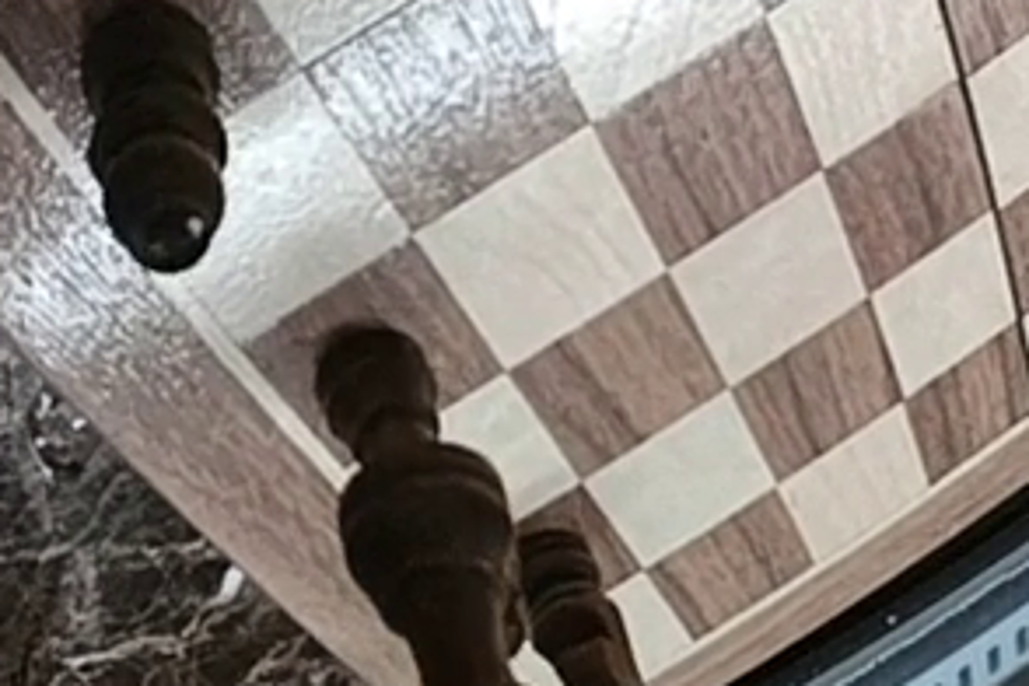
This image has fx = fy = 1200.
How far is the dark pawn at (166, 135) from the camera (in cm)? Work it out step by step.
Physical size ~ 1.4 cm
Endpoints: (91, 141), (223, 131)
Size in pixels = sqrt((223 - 91)**2 + (141 - 131)**2) = 132 px
Depth = focal length * physical size / size in pixels = 1200 * 1.4 / 132 = 12.7 cm
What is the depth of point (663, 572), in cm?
22.0
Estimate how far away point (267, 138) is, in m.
0.15
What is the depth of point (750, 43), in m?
0.17
